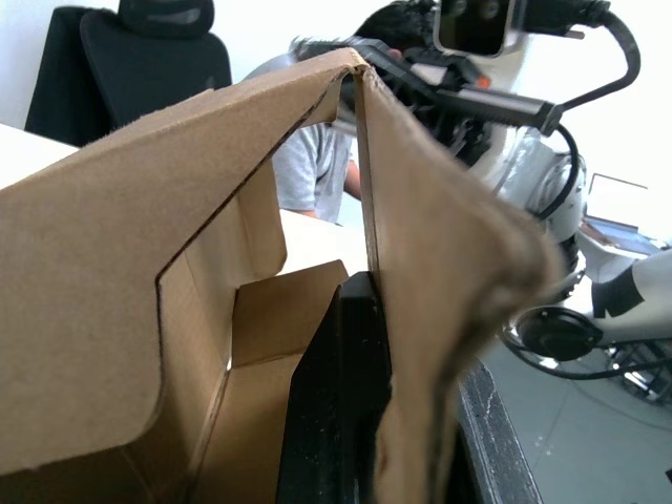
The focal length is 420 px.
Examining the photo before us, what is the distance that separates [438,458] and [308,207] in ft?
2.97

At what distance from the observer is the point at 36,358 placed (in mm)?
68

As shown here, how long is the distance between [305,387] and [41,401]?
44mm

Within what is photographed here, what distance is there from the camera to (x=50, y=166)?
0.228 feet

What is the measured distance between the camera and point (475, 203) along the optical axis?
0.05m

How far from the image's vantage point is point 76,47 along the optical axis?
2.649ft

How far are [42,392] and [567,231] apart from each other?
1.001 ft

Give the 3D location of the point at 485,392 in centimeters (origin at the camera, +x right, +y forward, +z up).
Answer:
(2.4, 6.6, -2.3)

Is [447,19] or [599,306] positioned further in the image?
[599,306]

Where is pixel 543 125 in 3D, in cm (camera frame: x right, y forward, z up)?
(8.6, 17.1, 5.2)

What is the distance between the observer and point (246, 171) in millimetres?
55

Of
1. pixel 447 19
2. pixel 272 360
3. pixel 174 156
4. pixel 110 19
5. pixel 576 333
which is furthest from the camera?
pixel 110 19

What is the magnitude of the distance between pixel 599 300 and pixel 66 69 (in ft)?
3.17

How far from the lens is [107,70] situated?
0.82 metres

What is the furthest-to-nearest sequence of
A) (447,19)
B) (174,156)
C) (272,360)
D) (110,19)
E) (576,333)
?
(110,19) > (576,333) > (447,19) > (272,360) > (174,156)

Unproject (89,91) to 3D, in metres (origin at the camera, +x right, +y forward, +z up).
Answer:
(-0.496, 0.820, 0.318)

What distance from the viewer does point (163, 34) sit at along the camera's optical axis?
0.89m

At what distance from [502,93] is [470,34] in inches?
1.33

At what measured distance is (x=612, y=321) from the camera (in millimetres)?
333

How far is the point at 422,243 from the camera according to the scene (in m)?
0.06

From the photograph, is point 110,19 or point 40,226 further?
point 110,19

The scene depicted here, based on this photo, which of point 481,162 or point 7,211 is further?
point 481,162

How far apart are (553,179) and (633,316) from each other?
0.485 feet
